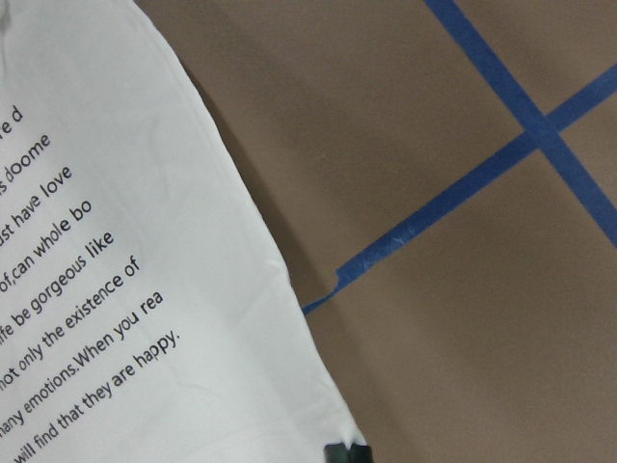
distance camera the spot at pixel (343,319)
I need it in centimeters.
23.6 cm

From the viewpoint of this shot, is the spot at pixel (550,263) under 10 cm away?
no

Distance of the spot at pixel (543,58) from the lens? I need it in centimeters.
20.3 cm

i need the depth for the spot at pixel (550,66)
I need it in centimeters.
20.2 cm

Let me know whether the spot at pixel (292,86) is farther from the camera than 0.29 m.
no

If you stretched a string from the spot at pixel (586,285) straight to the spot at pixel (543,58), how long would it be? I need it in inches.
4.2 in

